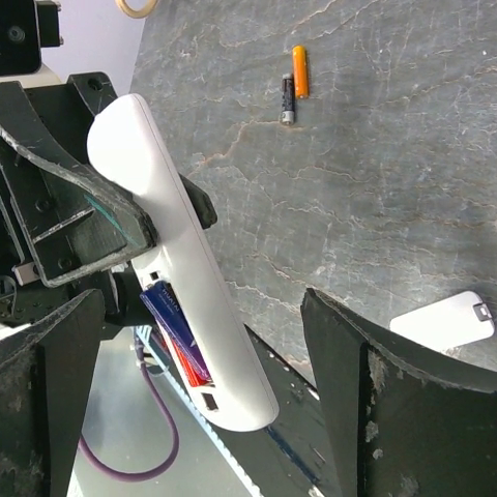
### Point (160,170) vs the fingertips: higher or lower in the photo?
Point (160,170) is higher in the photo.

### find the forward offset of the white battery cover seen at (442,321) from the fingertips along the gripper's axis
Estimated 0.037 meters.

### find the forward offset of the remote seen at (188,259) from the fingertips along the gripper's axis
Estimated 0.013 meters.

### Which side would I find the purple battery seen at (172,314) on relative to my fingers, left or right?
left

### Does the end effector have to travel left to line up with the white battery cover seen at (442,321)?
No

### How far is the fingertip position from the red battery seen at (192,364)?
0.031 meters in a straight line.

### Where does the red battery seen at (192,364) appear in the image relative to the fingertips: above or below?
The red battery seen at (192,364) appears below the fingertips in the image.

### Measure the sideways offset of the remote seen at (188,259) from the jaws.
0.004 meters to the left to line up with the remote seen at (188,259).

